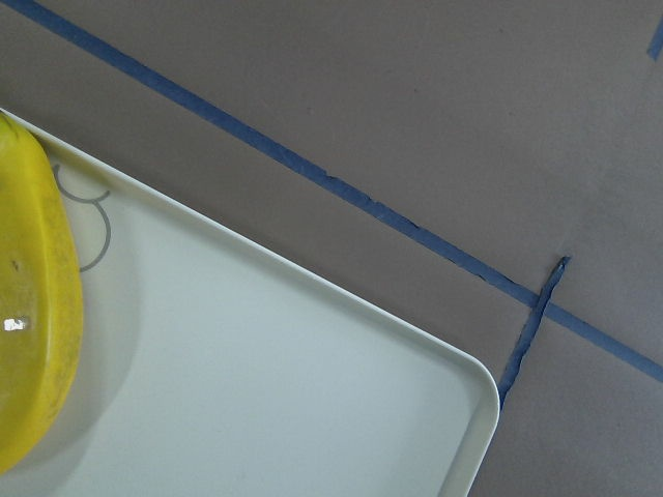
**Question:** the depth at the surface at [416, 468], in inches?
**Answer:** 11.6 inches.

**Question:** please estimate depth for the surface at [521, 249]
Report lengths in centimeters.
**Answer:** 32.1 centimeters.

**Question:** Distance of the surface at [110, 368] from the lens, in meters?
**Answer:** 0.263 meters.

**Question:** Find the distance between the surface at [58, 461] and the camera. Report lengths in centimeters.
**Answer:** 25.4 centimeters.

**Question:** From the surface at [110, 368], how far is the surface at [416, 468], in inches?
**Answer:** 7.5 inches.

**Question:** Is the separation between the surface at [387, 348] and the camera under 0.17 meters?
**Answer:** No.

